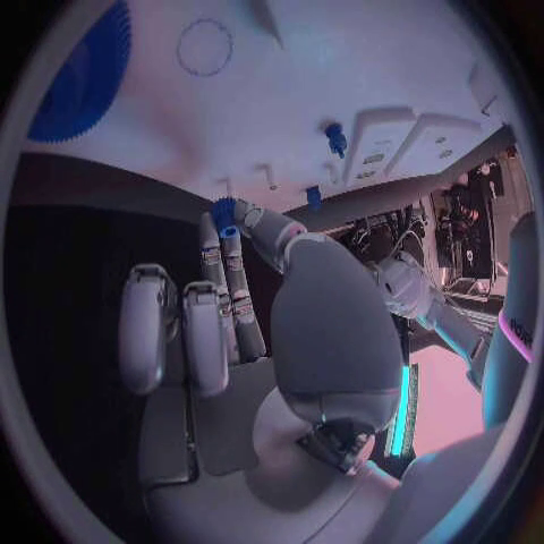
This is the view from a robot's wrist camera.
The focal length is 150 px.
How far is the stud located at (336, 138) from me, looking through this camera?
A: 9 cm
B: 6 cm
=> A
How far is point (323, 122) from me, looking through this camera?
A: 24 cm
B: 15 cm
C: 9 cm
D: 40 cm
=> C
How far is point (384, 150) from me, looking through this camera?
A: 11 cm
B: 16 cm
C: 22 cm
=> A
